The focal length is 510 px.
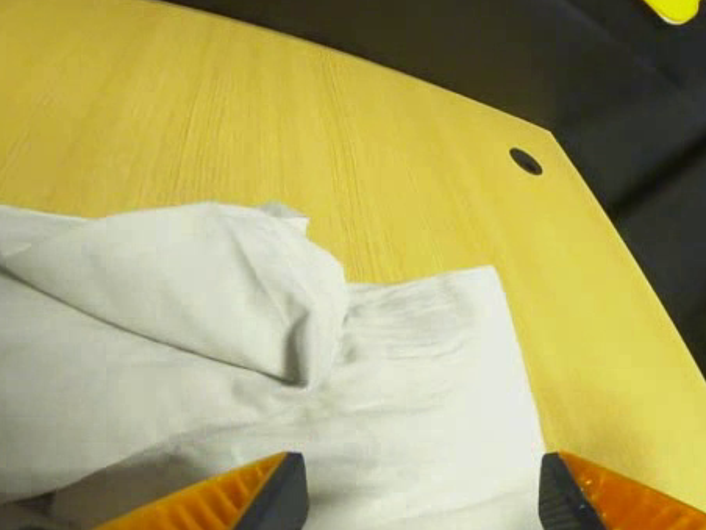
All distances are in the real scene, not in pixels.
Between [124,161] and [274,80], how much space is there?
22.5 cm

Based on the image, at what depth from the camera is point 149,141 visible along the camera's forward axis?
366 mm

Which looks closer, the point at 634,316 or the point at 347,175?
the point at 347,175

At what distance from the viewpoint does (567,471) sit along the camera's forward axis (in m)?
0.129

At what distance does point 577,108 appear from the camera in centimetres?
69.2

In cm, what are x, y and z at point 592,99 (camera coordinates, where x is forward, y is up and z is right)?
(66.6, 29.1, 36.3)

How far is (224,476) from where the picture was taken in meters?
0.136

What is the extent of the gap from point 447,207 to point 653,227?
1.770 ft

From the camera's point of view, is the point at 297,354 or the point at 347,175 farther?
the point at 347,175

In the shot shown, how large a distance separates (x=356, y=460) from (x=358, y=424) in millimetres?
25

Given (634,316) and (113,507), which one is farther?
(634,316)

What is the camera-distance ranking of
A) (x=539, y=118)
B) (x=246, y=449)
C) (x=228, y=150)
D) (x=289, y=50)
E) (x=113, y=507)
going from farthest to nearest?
1. (x=539, y=118)
2. (x=289, y=50)
3. (x=228, y=150)
4. (x=246, y=449)
5. (x=113, y=507)

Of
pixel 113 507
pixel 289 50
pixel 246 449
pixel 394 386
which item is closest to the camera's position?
pixel 113 507

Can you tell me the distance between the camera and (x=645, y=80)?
24.26 inches

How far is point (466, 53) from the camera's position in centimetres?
58.7

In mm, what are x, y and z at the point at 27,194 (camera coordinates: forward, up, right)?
(282, 48, -221)

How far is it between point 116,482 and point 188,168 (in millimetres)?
272

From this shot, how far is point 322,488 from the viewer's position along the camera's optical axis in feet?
0.765

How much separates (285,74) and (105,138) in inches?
9.68

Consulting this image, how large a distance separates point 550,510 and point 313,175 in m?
0.371

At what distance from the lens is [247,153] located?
0.415m

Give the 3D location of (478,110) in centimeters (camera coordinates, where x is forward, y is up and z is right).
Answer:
(70.8, 26.7, 18.6)

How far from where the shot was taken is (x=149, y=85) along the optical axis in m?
0.403
